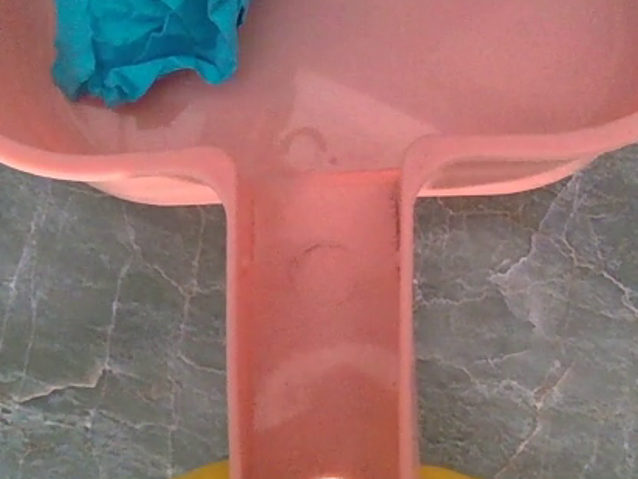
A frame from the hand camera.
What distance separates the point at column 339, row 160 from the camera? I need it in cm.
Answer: Depth: 12.2 cm.
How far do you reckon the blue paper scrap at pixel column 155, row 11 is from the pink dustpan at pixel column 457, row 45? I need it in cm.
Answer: It's about 5.9 cm.
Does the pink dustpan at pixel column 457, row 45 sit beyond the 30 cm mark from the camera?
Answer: no
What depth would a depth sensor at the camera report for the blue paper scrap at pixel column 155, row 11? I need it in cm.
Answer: I'd say 11.3 cm.
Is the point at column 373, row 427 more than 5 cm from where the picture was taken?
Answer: yes
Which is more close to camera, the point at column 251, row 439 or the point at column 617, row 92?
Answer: That's the point at column 251, row 439.
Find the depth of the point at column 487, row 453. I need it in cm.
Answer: Around 11.4 cm.
